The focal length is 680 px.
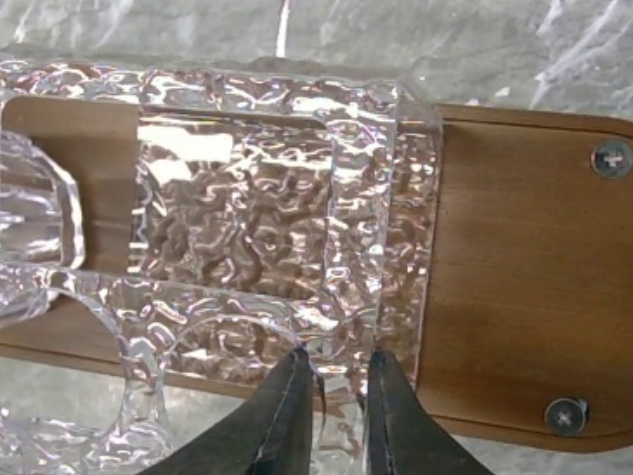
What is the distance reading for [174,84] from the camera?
144mm

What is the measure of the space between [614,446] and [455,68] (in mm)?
132

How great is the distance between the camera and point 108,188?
241 mm

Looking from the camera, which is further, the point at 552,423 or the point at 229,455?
the point at 552,423

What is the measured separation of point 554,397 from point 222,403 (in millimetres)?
106

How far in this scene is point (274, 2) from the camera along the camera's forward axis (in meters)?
0.250

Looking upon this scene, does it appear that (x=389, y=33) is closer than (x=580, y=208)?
No

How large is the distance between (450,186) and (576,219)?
39 millimetres

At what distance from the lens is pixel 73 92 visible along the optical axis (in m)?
0.151

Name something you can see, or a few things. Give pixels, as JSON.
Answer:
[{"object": "clear holder", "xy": [229, 217]}]

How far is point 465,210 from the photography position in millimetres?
206

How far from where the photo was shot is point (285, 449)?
0.304ft

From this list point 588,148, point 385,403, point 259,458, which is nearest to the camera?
point 259,458

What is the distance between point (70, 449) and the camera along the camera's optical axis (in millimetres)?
157

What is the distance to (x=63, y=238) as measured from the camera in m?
0.236

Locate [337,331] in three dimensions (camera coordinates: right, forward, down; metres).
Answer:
(0.004, 0.137, 0.019)

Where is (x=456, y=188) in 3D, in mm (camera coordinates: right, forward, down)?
(43, 207, -15)

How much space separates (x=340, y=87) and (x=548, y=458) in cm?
15.8
